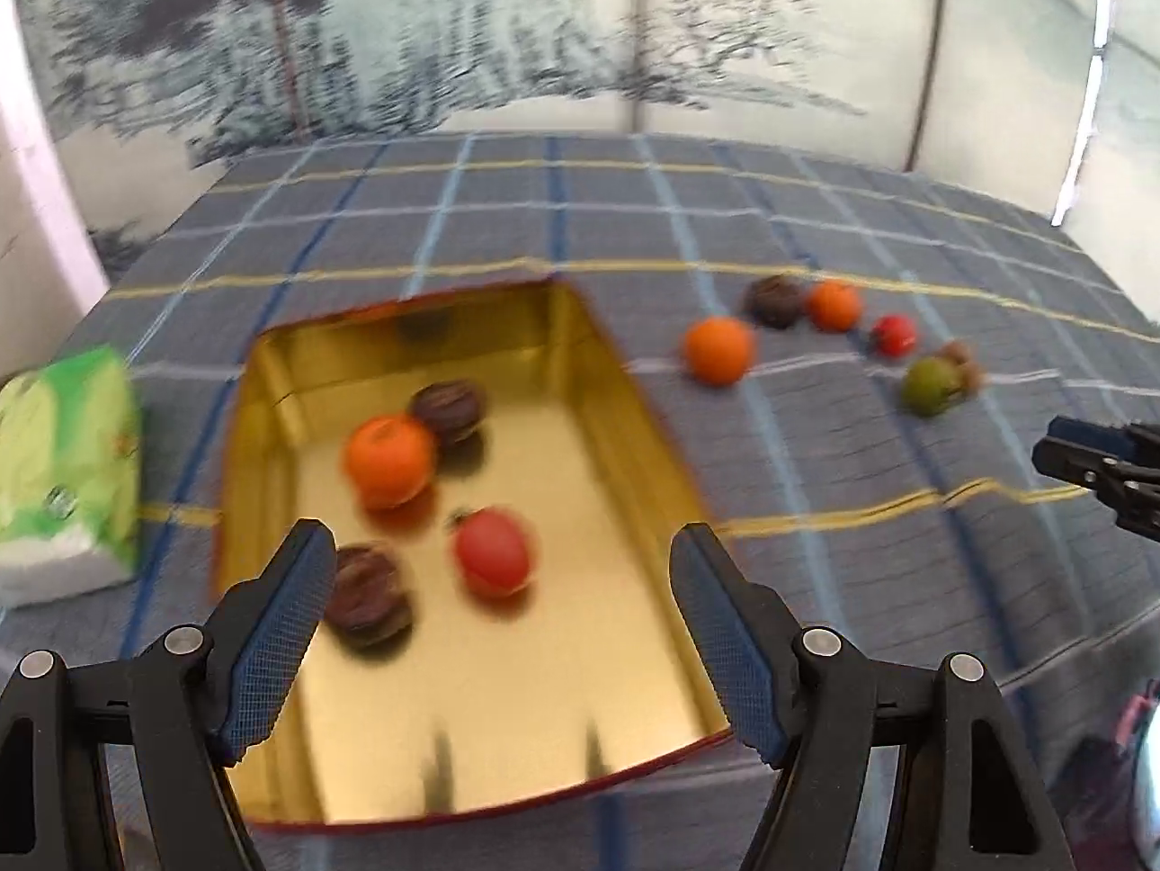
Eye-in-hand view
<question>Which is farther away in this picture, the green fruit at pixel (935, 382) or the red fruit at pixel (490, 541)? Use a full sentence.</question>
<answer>Ranking the green fruit at pixel (935, 382) and the red fruit at pixel (490, 541) by depth, the farther comes out as the green fruit.</answer>
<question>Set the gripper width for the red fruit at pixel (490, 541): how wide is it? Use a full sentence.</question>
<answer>To grasp the red fruit at pixel (490, 541), the gripper must open about 2.8 centimetres.</answer>
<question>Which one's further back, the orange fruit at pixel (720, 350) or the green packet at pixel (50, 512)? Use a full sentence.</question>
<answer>Of the orange fruit at pixel (720, 350) and the green packet at pixel (50, 512), the one with the larger depth is the orange fruit.</answer>
